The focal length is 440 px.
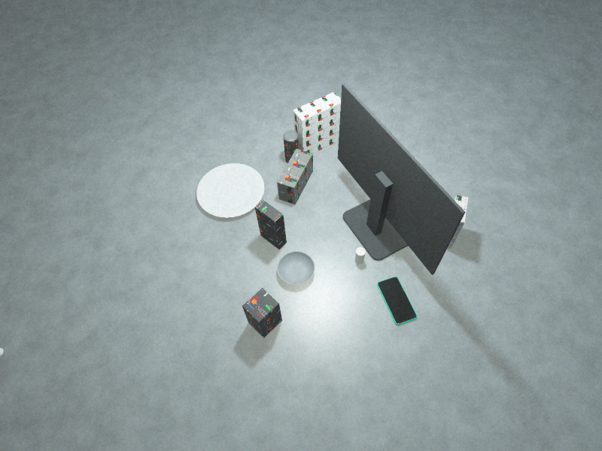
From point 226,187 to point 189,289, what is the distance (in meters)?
0.41

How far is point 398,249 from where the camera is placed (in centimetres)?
144.6

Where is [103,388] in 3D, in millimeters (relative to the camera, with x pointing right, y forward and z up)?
(-562, 1244, -466)

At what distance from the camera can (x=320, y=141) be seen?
5.398ft

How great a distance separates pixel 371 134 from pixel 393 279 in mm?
466

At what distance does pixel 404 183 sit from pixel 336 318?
0.46 meters

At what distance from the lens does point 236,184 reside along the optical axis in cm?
162.1

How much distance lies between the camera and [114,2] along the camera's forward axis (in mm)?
2307

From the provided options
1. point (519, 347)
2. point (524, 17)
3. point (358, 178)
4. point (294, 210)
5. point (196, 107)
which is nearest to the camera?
point (519, 347)

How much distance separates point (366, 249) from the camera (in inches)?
57.08

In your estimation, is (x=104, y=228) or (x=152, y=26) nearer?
(x=104, y=228)

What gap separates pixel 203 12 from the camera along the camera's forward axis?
7.327 ft

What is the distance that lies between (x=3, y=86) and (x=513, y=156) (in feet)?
7.21

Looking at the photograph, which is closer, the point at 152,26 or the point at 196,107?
the point at 196,107

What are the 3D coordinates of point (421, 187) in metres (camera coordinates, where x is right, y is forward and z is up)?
(0.310, 1.131, 0.098)

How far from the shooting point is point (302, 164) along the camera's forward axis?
1.54 meters

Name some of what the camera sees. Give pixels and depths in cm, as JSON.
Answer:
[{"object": "monitor", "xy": [393, 191], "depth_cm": 127.8}, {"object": "can", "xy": [290, 143], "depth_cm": 157.0}, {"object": "box", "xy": [262, 313], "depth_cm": 121.0}, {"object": "plate", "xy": [230, 190], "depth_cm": 160.7}]

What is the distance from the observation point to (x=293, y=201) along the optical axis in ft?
5.10
